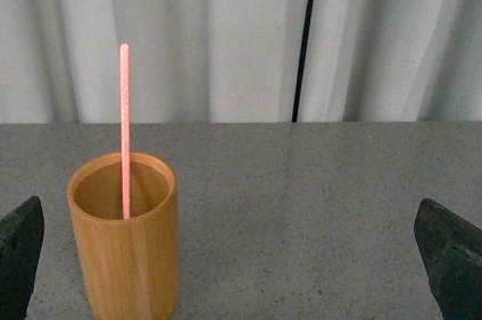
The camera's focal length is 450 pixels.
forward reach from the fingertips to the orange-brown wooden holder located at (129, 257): 147 millimeters
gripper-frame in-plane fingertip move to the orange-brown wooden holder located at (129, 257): 47 millimeters to the left / 179 millimeters down
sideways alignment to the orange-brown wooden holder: 47 millimeters to the left
